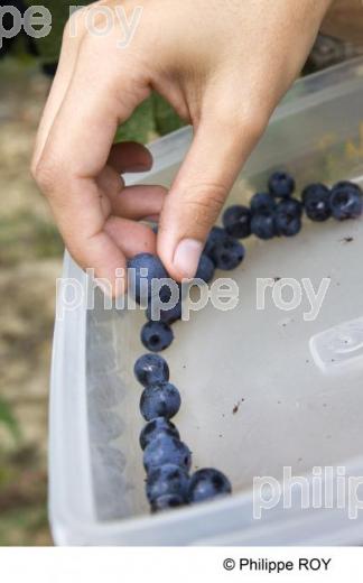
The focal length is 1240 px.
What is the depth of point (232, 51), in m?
0.355
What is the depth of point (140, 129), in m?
0.455
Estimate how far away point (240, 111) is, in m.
0.355
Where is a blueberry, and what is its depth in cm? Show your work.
Location: (145, 275)
Endpoints: (137, 301), (150, 253)
Size in pixels = sqrt((150 - 137)**2 + (301 - 253)**2) = 50 px
True size ~ 1.6 cm
Depth = focal length * true size / size in pixels = 1240 * 1.6 / 50 = 39.7 cm
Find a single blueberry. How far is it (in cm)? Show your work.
Location: (166, 453)
Endpoints: (143, 453), (191, 453)
Size in pixels = 191 - 143 = 48 px
True size ~ 1.4 cm
Depth = focal length * true size / size in pixels = 1240 * 1.4 / 48 = 36.2 cm
